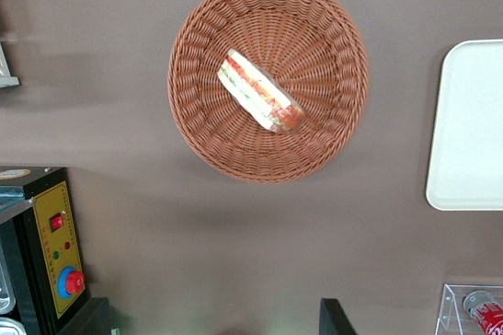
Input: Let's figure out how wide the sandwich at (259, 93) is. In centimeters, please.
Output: about 5.3 centimeters
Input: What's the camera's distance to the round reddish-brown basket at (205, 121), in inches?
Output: about 23.0 inches
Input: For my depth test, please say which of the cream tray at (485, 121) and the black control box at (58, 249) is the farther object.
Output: the black control box
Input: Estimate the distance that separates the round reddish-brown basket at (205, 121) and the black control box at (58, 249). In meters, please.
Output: about 0.348 meters
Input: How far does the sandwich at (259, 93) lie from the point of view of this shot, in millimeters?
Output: about 478 millimeters
